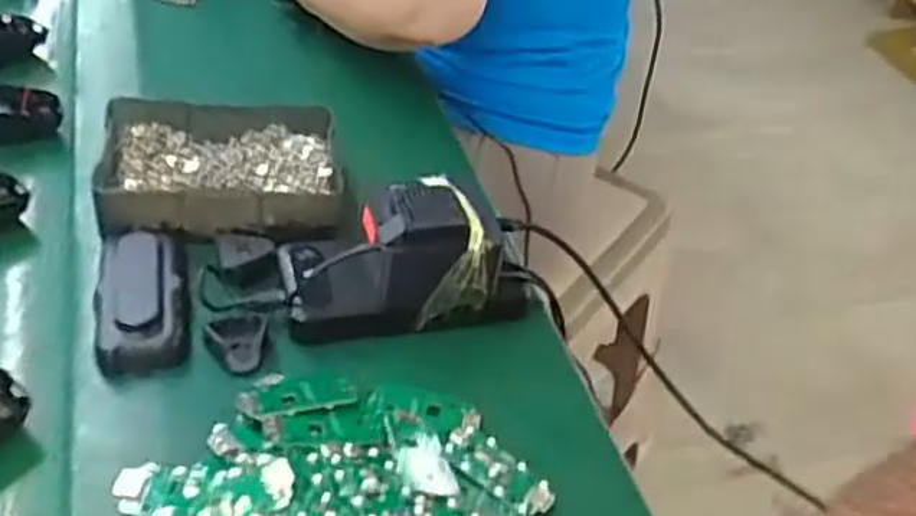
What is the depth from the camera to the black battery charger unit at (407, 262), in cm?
56.9
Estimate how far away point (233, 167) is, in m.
0.624
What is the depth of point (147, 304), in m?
0.540
